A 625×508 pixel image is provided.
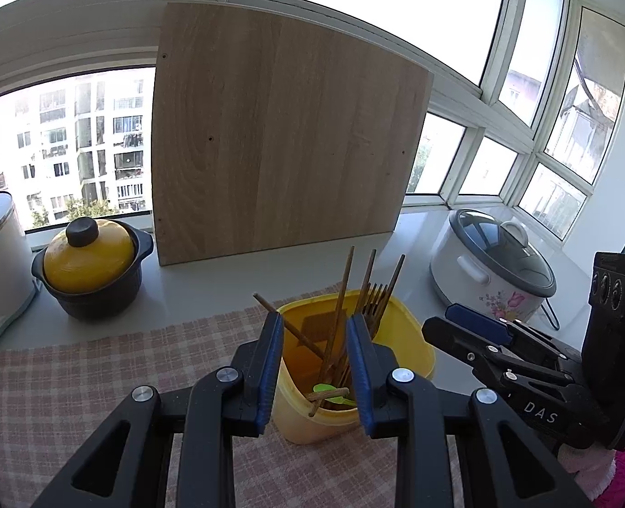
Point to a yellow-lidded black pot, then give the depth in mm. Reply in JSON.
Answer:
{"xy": [91, 268], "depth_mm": 273}

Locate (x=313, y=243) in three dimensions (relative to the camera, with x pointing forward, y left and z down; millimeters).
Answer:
(585, -3, -21)

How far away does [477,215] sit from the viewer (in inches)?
21.14

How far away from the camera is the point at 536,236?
1.128 meters

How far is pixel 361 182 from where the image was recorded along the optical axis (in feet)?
1.853

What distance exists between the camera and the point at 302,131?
43.7cm

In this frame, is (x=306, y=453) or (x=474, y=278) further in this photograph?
(x=474, y=278)

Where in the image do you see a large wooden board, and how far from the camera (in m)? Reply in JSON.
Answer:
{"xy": [280, 145], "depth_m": 0.431}

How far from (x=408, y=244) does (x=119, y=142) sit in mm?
678

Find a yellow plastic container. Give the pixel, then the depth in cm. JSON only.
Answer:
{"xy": [397, 328], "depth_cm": 28.0}

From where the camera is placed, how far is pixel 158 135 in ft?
1.075

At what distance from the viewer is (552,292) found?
375mm

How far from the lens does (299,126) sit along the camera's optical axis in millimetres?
430

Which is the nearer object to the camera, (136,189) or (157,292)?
(157,292)

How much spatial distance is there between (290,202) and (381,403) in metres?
0.456

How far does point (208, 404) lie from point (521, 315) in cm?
54.1

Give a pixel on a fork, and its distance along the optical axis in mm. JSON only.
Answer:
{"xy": [374, 298], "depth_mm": 284}

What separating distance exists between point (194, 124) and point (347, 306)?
0.317m

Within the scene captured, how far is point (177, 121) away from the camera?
1.079ft

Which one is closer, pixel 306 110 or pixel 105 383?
pixel 105 383

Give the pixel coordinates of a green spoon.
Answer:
(324,387)

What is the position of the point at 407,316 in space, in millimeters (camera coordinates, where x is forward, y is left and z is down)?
(269, -96, 63)

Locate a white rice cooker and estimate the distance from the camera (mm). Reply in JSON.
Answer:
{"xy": [491, 273], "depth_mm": 397}
